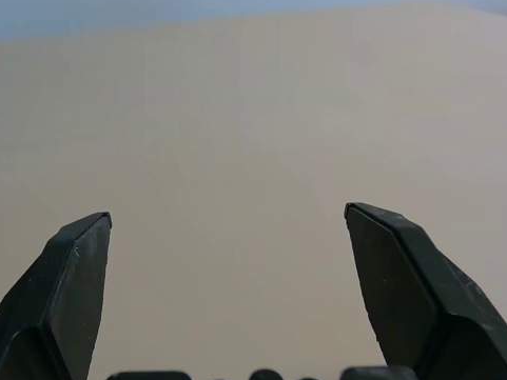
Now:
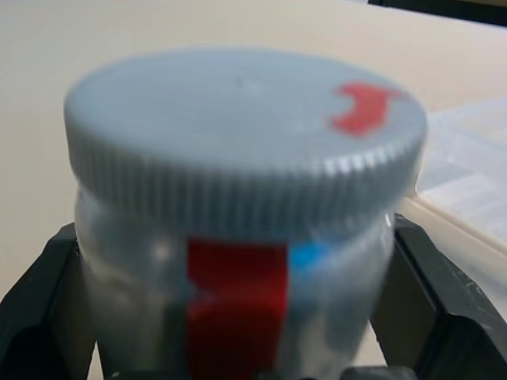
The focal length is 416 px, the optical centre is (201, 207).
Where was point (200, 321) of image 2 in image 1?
out of view
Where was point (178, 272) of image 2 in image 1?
out of view
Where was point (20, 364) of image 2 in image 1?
on the gripper
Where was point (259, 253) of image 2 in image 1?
out of view
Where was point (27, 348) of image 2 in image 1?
on the gripper
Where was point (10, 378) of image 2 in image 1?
on the gripper
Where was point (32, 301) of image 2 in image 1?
on the gripper
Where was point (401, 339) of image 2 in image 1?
on the gripper
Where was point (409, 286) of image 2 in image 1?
on the gripper
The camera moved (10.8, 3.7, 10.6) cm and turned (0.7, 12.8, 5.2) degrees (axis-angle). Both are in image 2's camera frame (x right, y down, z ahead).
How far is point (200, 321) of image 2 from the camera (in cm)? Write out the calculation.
Same point in image 1: out of view, so can't triangulate
Depth ≈ 6.8 cm
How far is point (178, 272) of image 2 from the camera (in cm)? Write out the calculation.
Same point in image 1: out of view, so can't triangulate
Depth ≈ 6.6 cm
